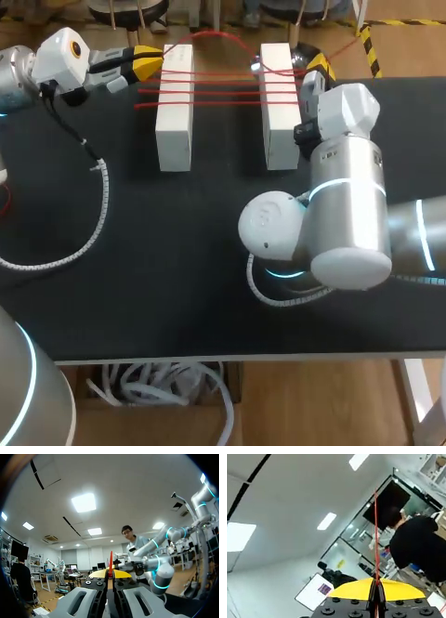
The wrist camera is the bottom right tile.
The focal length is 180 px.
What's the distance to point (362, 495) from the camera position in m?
5.71

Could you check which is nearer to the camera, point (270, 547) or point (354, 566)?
point (270, 547)

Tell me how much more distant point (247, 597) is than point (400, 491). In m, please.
0.65

